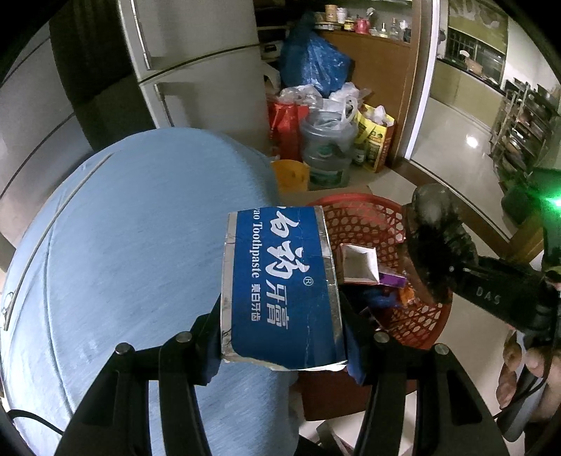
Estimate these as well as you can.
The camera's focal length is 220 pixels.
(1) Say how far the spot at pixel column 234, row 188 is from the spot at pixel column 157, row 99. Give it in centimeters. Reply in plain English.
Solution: The vector from the spot at pixel column 234, row 188 to the spot at pixel column 157, row 99 has a length of 63.9 centimetres.
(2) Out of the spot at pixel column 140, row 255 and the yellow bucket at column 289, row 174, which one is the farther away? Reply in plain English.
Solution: In terms of distance to the camera, between the spot at pixel column 140, row 255 and the yellow bucket at column 289, row 174 the larger belongs to the yellow bucket at column 289, row 174.
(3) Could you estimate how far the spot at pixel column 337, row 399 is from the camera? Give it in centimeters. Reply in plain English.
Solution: Measured from the camera, the spot at pixel column 337, row 399 is 25.5 centimetres away.
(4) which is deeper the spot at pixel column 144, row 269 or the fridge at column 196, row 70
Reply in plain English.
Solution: For the spot at pixel column 144, row 269 versus the fridge at column 196, row 70, the deeper object is the fridge at column 196, row 70.
